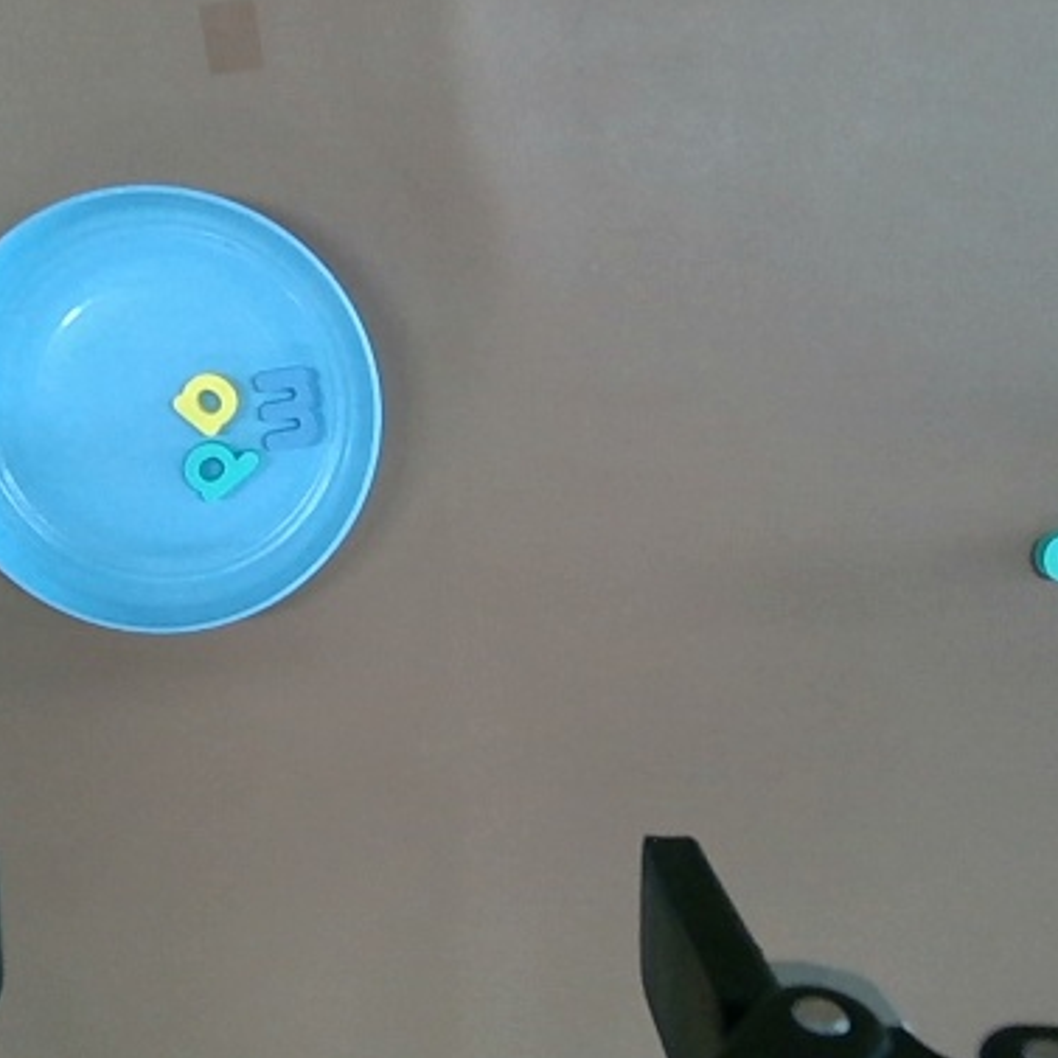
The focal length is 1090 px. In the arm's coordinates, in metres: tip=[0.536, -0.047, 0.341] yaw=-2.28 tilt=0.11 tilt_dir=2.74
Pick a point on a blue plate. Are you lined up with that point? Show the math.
Blue plate: pixel (155, 411)
Spot straight below the gripper: (344, 444)
Error right in the picture ≈ -0.086 m
Error up in the picture ≈ 0.016 m
Picture right, in the arm's axes = (cos(yaw), sin(yaw)) = (cos(-2.28), sin(-2.28)) = (-0.651, -0.759)
Picture up, in the arm's axes = (-sin(yaw), cos(yaw)) = (0.759, -0.651)
Move = error right × picture right + error up × picture up = -0.086 × (-0.651, -0.759) + 0.016 × (0.759, -0.651) = (0.068, 0.055) m
New position = tip + move = (0.536, -0.047) + (0.068, 0.055) = (0.604, 0.008) m
Length of the move = √(0.068² + 0.055²) = 0.087 m
Lined up (within 0.02 m)? 0.087 ≥ 0.02, so no
